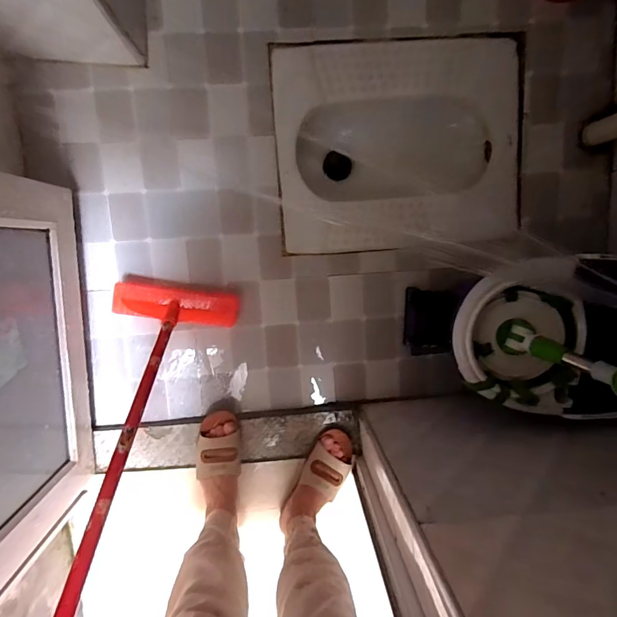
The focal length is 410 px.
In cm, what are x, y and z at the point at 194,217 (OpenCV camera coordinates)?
(-23.8, -19.0, 85.4)

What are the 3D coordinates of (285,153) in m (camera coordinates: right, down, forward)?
(-0.048, -0.325, 0.855)

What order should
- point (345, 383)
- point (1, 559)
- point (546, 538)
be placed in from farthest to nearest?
point (345, 383)
point (1, 559)
point (546, 538)

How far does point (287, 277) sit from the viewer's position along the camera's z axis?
2.921ft

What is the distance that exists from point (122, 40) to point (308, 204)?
1.407 feet

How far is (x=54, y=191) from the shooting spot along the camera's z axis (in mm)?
737

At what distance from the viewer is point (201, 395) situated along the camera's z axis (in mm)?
910

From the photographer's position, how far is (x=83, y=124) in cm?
80.3

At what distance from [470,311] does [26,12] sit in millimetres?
848

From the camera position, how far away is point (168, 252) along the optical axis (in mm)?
866

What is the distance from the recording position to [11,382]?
0.632 m

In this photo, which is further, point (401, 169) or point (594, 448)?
point (401, 169)

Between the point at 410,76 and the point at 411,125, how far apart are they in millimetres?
115

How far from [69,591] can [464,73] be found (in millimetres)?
1081

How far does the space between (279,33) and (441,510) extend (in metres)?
0.883

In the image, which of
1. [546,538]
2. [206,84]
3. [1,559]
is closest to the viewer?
[546,538]

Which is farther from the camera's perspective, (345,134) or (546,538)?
(345,134)

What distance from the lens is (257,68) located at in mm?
815

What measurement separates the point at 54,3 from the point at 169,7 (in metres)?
0.242

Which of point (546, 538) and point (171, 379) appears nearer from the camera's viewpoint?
point (546, 538)

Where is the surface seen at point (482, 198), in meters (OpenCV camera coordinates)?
(0.399, -0.252, 0.939)

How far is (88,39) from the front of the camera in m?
0.675

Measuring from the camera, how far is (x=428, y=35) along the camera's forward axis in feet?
2.631
